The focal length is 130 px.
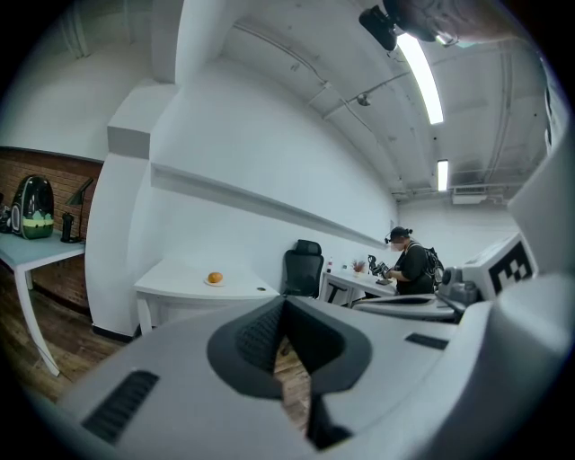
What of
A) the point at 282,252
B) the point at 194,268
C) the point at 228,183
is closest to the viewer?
the point at 194,268

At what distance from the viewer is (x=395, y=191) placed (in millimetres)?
3368

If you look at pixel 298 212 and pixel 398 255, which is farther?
pixel 398 255

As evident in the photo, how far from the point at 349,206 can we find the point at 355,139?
53.07 inches

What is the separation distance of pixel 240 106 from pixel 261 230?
4.224 feet

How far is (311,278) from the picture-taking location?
1518mm

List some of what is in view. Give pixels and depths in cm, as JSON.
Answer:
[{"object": "food", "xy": [215, 277], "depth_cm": 72.7}]

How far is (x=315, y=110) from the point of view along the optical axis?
163.9 centimetres

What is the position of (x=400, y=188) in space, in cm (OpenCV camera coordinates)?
(322.5, -118.8, 313.7)

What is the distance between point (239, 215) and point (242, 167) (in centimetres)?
43.2

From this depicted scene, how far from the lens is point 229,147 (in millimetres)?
1009

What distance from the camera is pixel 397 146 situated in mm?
2029

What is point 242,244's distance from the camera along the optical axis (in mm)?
1246

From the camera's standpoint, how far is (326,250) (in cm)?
190.3

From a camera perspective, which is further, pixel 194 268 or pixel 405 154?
pixel 405 154

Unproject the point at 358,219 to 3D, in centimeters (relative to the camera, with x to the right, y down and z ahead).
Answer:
(120.3, -17.1, 215.5)

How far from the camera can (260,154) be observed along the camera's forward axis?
1172 millimetres

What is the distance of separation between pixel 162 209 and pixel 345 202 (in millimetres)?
2183
